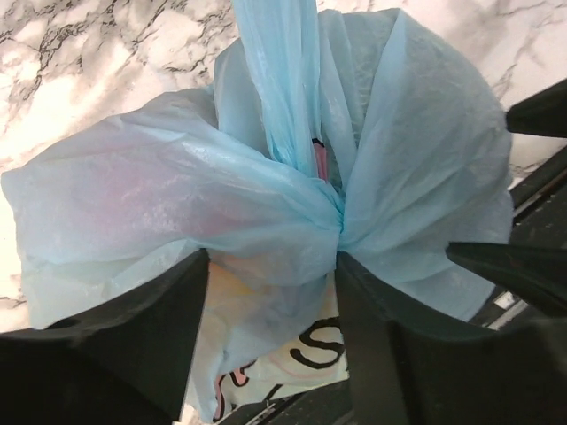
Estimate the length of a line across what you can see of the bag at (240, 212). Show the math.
True size ≈ 23.8 cm
Edge pixels: (30, 314), (490, 92)
Size in pixels = √((490 - 30)² + (314 - 92)²) = 511 px
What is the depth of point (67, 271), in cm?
14.4
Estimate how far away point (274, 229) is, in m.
0.132
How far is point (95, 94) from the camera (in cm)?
24.6
